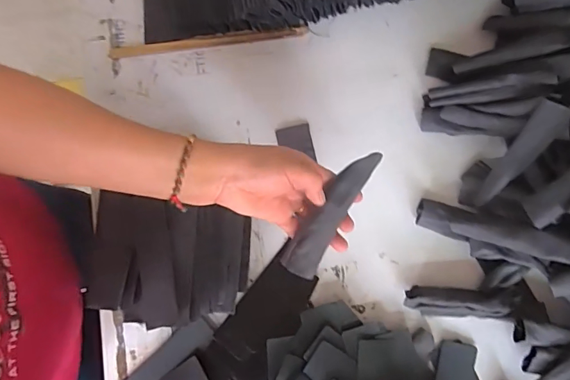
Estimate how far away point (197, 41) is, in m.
0.60
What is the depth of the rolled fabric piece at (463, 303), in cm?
52.9
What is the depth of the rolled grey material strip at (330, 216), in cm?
45.4
